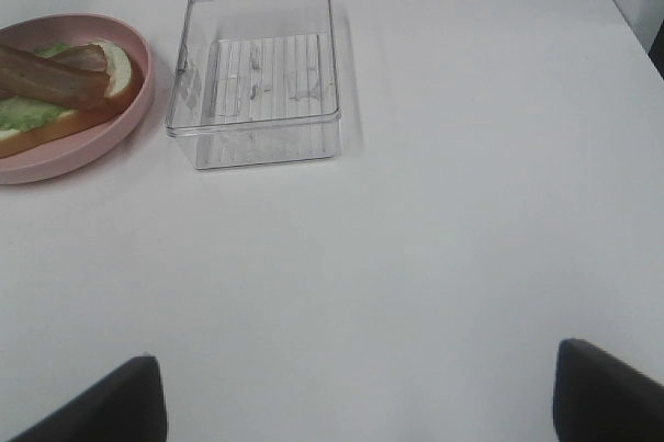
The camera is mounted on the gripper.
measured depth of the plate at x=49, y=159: 0.429m
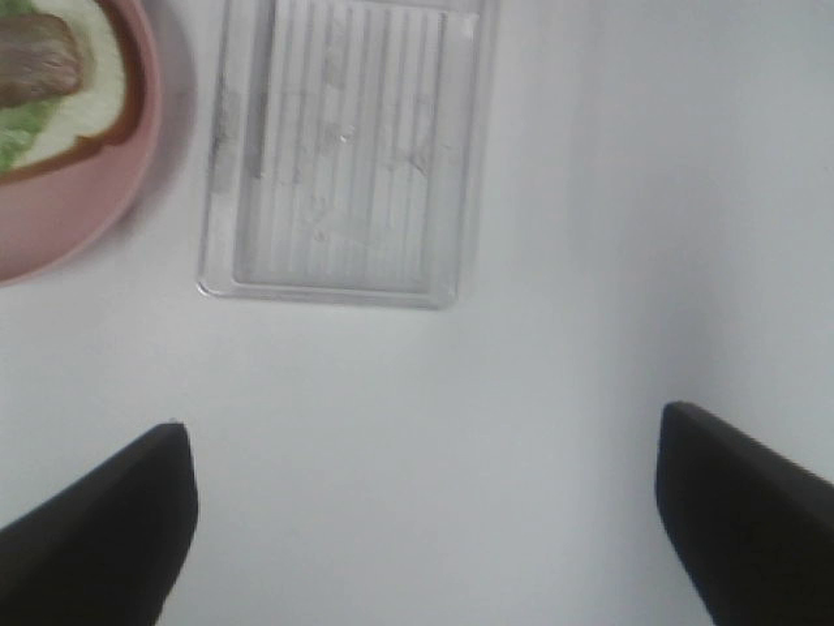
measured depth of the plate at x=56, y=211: 0.360m
